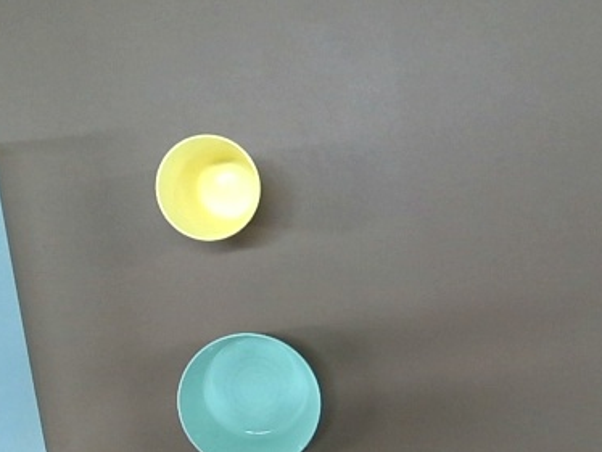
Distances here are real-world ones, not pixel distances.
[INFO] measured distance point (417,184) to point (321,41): 14.4 centimetres.
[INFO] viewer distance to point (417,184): 53.5 centimetres.
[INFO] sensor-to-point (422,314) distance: 54.0 centimetres.
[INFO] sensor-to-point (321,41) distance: 53.5 centimetres.
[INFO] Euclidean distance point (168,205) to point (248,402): 19.6 centimetres.
